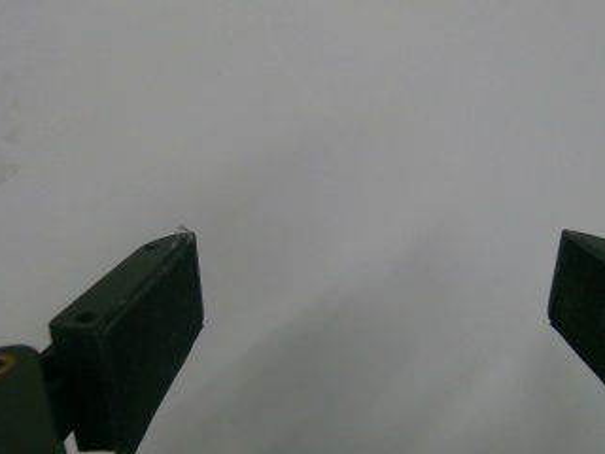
1. Is the spot at pixel (261, 367) more distant from the camera than 10 inches? Return JSON.
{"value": false}
2. Judging by depth only, is the spot at pixel (594, 352) nearer to the viewer than the spot at pixel (44, 277)? Return JSON.
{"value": true}
3. The spot at pixel (377, 434) and the spot at pixel (118, 89): which is further from the camera? Return JSON.
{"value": "spot at pixel (118, 89)"}
4. For this image, determine the depth of the spot at pixel (116, 44). I need it in inches. No need to be exact. Return JSON.
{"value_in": 9}
5. Estimate the distance between the camera and the spot at pixel (271, 214). I need it in inches. No need to be exact. Return JSON.
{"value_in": 7}
